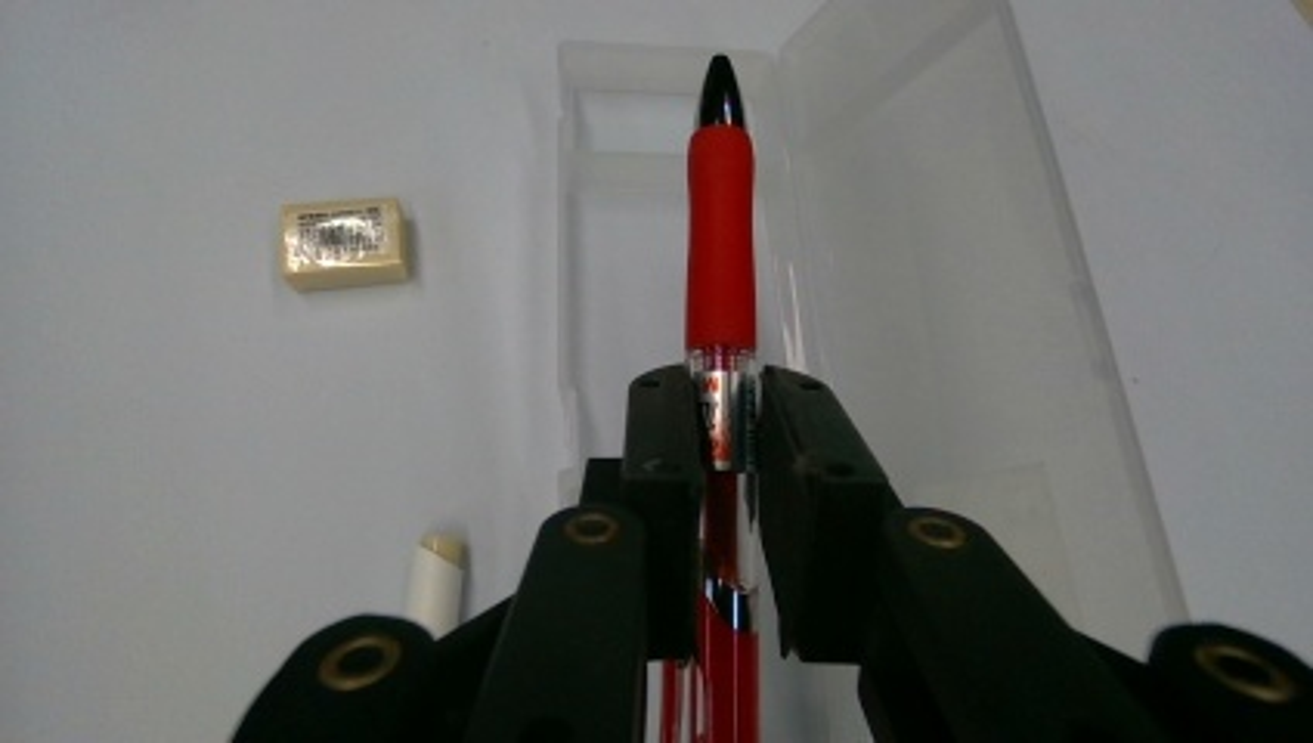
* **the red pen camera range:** 0.083 metres
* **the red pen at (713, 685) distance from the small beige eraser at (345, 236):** 0.162 metres
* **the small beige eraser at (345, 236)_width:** 0.033 metres
